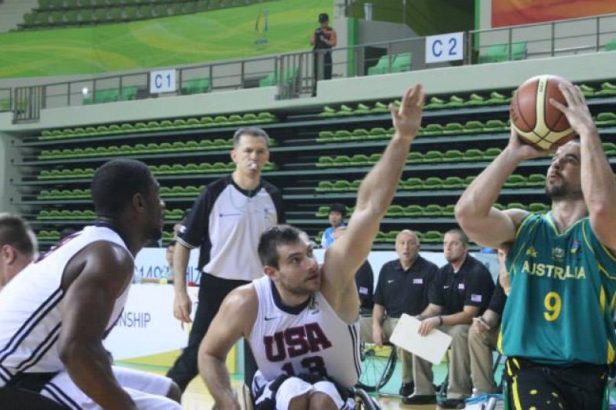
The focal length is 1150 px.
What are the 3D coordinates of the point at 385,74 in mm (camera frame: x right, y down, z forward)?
(1019, -1719, 15128)

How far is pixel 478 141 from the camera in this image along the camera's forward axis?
14403 mm

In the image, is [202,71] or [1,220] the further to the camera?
[202,71]

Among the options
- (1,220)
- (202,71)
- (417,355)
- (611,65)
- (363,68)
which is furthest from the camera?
(202,71)

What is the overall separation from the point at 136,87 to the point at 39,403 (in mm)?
16344

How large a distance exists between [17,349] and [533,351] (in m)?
1.64

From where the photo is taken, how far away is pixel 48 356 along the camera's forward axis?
3067 millimetres

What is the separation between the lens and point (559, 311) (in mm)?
3707

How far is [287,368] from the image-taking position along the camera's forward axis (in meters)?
4.05

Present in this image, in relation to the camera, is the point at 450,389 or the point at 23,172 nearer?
the point at 450,389

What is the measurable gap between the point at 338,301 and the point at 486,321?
4.27 m

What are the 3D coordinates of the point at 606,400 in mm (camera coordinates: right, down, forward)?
(947, 621, 3706)

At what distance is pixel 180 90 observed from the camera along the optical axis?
1822cm

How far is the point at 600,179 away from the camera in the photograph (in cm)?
352

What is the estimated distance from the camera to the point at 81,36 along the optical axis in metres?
21.8

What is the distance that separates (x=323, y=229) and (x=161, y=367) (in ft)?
18.4

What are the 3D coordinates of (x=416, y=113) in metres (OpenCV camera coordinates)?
(0.35, -0.29, 3.72)

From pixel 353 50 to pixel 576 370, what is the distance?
12308 mm

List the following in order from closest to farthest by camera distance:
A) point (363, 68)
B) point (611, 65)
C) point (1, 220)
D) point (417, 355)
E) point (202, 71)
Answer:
point (1, 220) < point (417, 355) < point (611, 65) < point (363, 68) < point (202, 71)

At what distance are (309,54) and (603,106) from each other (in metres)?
4.56

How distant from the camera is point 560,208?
386 cm

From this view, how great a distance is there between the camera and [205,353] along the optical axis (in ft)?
13.2

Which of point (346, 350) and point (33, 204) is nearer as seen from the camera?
point (346, 350)
